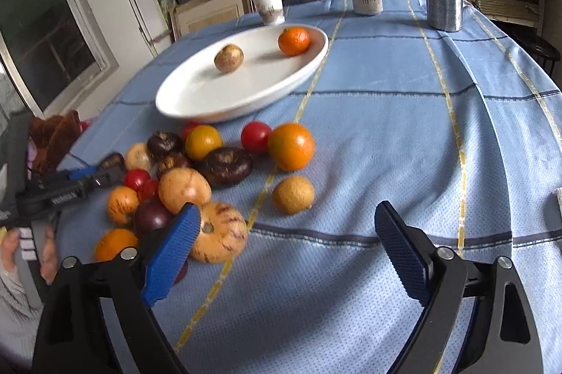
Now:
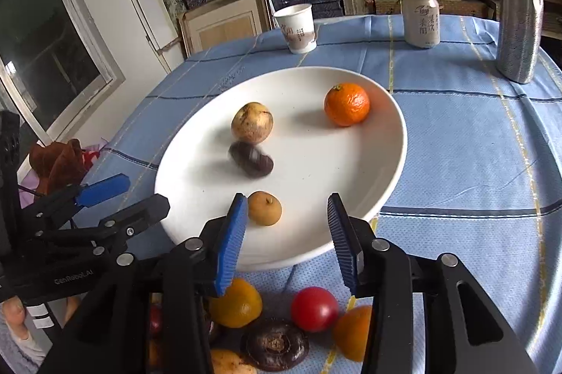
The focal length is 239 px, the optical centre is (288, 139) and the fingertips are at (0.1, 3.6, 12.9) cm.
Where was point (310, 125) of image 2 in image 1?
[269, 59]
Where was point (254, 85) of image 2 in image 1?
[232, 40]
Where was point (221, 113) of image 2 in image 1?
[206, 60]
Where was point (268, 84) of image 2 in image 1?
[243, 39]
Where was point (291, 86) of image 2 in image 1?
[259, 39]
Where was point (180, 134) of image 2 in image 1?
[174, 72]
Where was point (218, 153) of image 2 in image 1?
[203, 82]
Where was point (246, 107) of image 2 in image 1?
[224, 47]
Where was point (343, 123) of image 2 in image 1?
[290, 52]
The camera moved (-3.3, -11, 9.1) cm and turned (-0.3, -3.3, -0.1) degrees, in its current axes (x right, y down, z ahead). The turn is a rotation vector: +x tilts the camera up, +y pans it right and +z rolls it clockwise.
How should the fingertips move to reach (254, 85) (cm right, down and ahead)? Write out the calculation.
Same point in image 1: (232, 40)
Lens distortion: too large to triangulate
Estimated depth ≈ 31.7 cm
Right of the camera ≈ -4.6 cm
Down from the camera ≈ -7.4 cm
From the fingertips = (right, down, depth) − fingertips = (-4.6, -7.4, 31.7) − (0.1, 3.6, 12.9) = (-4.7, -11.0, 18.8) cm
Would closing now pinch that exact spot? no
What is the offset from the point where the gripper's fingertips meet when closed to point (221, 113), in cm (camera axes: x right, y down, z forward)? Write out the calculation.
Same point in image 1: (206, 60)
Lens distortion: too large to triangulate
Estimated depth ≈ 30.9 cm
Right of the camera ≈ -8.9 cm
Down from the camera ≈ -3.4 cm
From the fingertips = (right, down, depth) − fingertips = (-8.9, -3.4, 30.9) − (0.1, 3.6, 12.9) = (-9.0, -7.0, 18.0) cm
Would closing now pinch that exact spot? no
